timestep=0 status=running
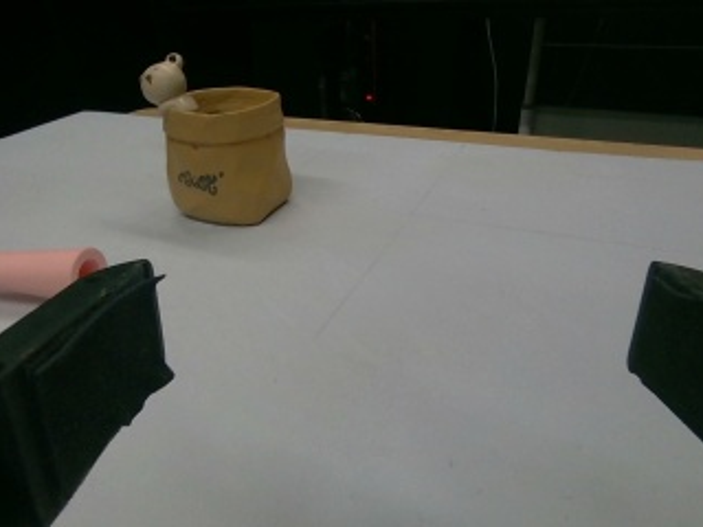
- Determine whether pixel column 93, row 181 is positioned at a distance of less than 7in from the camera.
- Nope
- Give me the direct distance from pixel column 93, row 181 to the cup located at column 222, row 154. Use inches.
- 7.4in
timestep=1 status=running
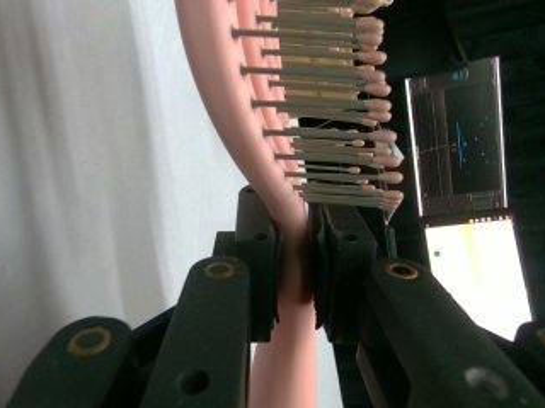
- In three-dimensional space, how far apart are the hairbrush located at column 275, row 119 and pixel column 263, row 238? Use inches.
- 1.1in
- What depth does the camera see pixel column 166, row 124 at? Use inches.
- 6.5in
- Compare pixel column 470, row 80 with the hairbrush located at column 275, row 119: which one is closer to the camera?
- The hairbrush located at column 275, row 119
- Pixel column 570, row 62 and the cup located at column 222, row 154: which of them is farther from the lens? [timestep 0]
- Pixel column 570, row 62
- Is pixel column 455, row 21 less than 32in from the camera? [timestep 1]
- Nope
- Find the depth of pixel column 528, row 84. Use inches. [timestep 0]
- 60.0in
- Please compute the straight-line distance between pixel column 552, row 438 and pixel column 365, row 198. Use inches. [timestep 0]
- 8.6in
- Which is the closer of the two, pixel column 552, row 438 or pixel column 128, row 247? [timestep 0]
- Pixel column 552, row 438
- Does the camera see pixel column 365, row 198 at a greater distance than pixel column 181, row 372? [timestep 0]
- Yep
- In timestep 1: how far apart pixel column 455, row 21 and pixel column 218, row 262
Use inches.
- 93.5in
